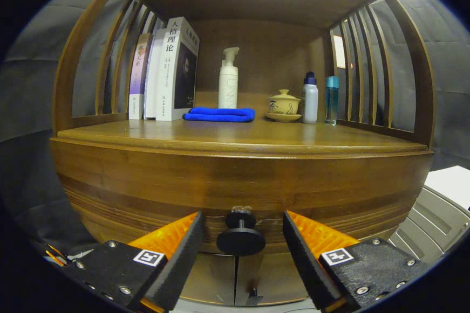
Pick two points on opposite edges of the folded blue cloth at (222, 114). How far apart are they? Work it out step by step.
Physical size: about 14.3 cm
Edges: (185, 113), (255, 115)
Size in pixels = sqrt((255 - 185)^2 + (115 - 113)^2) = 70 px
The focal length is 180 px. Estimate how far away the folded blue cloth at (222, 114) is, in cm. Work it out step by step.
Depth = focal length * physical size / size in pixels = 180 * 14.3 / 70 = 36.8 cm
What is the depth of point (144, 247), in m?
0.078
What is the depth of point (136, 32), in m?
0.281
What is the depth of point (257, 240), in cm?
11.0
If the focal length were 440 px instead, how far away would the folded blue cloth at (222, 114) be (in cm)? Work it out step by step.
Depth = focal length * physical size / size in pixels = 440 * 14.3 / 70 = 89.9 cm
